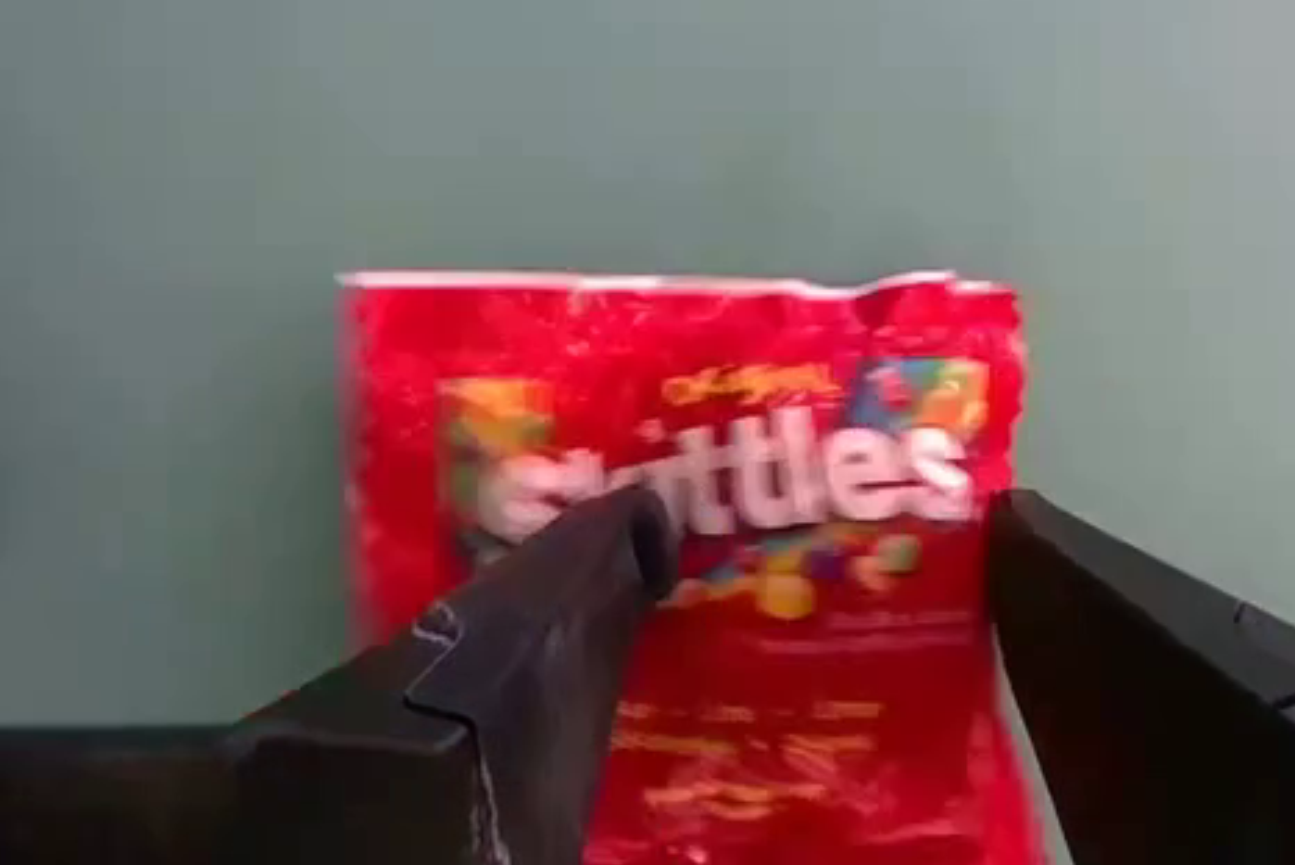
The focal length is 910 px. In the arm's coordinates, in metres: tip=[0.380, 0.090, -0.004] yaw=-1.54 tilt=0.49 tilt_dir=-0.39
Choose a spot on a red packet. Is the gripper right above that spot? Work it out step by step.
Red packet: at (687, 490)
Where the gripper would land: (831, 548)
Gap right in the picture ≈ -0.020 m
Gap up in the picture ≈ 0.008 m
Picture right, in the arm's axes = (cos(yaw), sin(yaw)) = (cos(-1.54), sin(-1.54)) = (0.031, -1.000)
Picture up, in the arm's axes = (-sin(yaw), cos(yaw)) = (1.000, 0.031)
Move = gap right · picture right + gap up · picture up = -0.020 · (0.031, -1.000) + 0.008 · (1.000, 0.031) = (0.007, 0.020) m
Goal = tip + move = (0.380, 0.090) + (0.007, 0.020) = (0.387, 0.110) m
Length of the move = √(0.007² + 0.020²) = 0.021 m
Lined up (within 0.02 m)? 0.021 ≥ 0.02, so no
